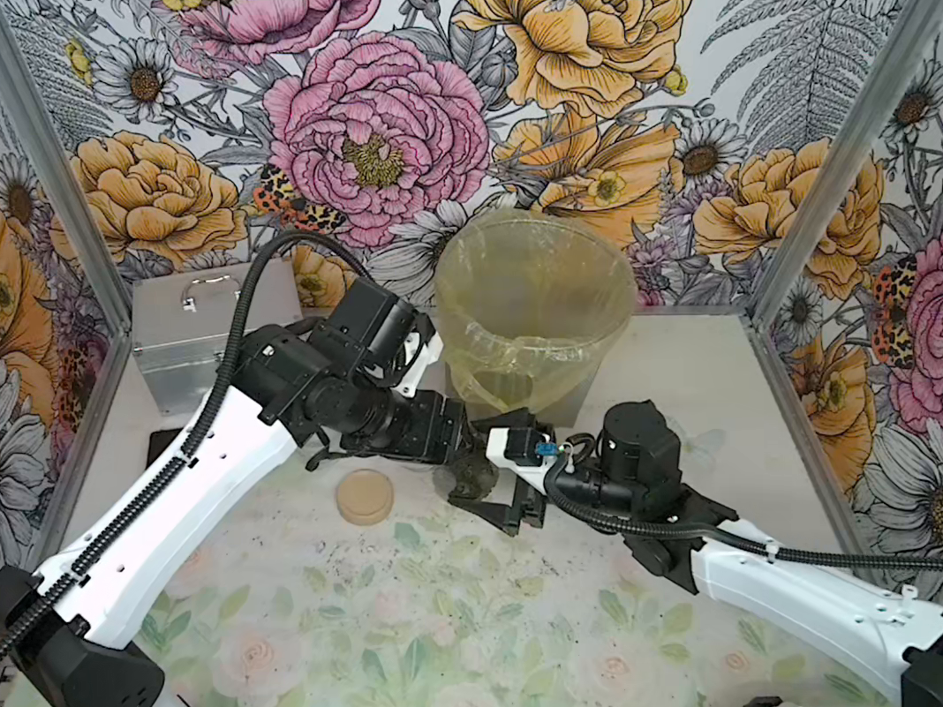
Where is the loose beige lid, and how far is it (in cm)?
(364, 496), 99.6 cm
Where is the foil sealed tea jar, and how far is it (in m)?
(471, 482), 0.755 m
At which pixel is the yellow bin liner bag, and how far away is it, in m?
(532, 300), 1.023 m
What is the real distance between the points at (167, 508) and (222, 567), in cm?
52.3
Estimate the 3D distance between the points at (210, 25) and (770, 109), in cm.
80.0
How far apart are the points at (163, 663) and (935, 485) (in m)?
1.01
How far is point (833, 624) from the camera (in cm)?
48.9
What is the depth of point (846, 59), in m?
0.92
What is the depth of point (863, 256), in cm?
100.3
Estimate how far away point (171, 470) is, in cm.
45.1
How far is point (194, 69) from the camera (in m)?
0.93
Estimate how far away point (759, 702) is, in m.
0.70
